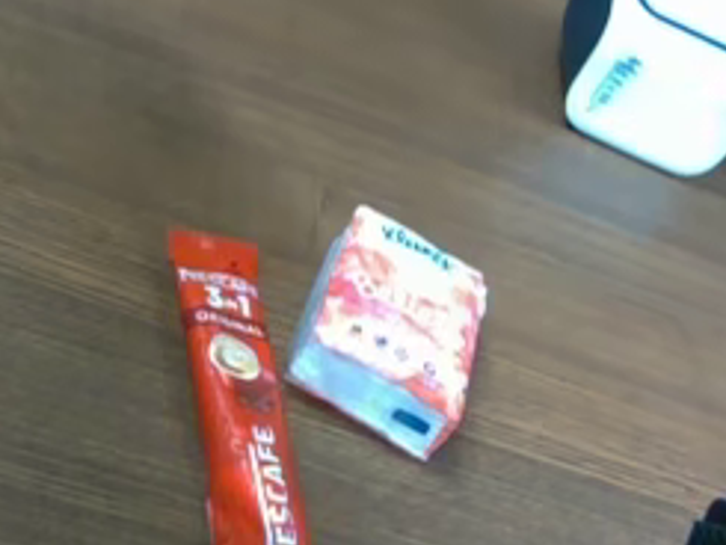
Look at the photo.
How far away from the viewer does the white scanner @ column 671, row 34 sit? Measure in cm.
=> 49.1
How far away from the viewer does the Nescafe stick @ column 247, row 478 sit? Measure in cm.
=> 26.5
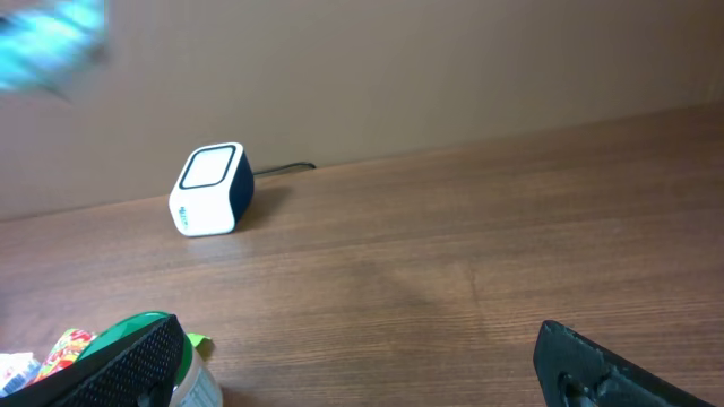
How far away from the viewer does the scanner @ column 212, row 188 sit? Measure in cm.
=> 48.5
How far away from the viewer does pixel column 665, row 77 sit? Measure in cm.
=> 53.6
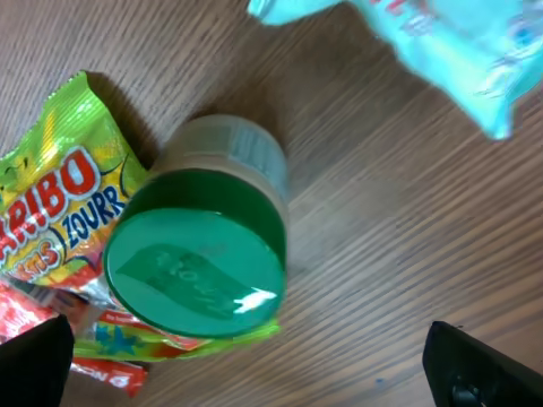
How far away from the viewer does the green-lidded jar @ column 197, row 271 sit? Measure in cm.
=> 12.5
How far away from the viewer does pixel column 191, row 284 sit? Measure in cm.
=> 12.8
